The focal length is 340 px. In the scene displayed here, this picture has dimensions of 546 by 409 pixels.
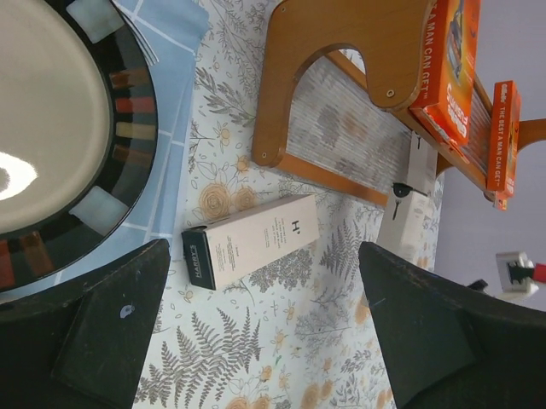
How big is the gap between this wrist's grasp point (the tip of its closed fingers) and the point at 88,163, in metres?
0.158

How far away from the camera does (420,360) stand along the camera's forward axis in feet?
0.300

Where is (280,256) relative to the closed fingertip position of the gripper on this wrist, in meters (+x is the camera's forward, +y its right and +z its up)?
(0.209, 0.016, -0.034)

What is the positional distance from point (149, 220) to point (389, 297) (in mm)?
211

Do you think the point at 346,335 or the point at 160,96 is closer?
the point at 160,96

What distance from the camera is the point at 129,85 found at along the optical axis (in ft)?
0.802

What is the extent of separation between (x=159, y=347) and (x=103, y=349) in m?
0.229

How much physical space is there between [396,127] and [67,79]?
576 millimetres

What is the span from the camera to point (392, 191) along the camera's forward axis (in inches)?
18.42

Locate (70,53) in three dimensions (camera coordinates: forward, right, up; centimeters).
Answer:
(22.4, -13.3, 10.4)

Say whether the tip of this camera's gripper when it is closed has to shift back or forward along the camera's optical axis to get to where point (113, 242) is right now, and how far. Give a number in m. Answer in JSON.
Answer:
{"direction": "forward", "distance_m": 0.107}

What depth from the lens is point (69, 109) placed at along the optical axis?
8.91 inches

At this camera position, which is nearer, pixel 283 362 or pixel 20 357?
pixel 20 357

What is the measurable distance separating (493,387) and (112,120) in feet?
0.842

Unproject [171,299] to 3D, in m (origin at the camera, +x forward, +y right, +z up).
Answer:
(0.304, -0.086, -0.084)

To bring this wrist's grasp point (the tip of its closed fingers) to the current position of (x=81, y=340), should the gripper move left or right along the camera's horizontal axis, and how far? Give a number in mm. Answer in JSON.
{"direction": "left", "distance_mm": 43}

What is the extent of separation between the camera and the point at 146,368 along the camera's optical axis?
288 millimetres

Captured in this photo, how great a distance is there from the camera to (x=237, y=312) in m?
0.363

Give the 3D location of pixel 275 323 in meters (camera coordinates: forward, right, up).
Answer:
(0.409, 0.011, -0.142)

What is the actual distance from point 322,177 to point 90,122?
0.275 m

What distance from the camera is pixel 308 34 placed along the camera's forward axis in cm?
33.4

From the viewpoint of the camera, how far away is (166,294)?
11.83 inches

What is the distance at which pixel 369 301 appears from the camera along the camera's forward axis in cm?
13.6

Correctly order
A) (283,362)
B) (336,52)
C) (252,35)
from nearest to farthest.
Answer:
(252,35)
(283,362)
(336,52)

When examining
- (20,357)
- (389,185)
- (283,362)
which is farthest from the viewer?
(389,185)

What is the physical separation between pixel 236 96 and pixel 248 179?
3.48 inches
